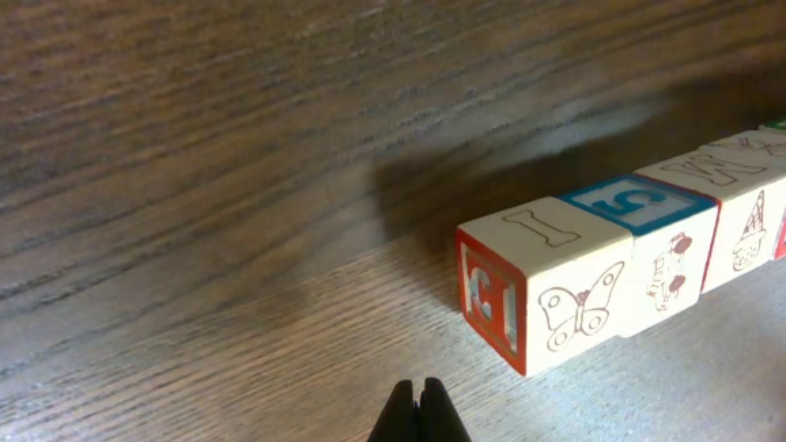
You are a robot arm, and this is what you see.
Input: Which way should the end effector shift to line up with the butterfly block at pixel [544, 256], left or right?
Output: right
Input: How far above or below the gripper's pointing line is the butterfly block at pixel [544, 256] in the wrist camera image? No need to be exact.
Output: up by 28mm
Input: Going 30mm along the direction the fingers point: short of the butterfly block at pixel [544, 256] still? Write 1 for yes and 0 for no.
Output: 0
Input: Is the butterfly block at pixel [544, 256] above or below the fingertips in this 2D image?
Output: above
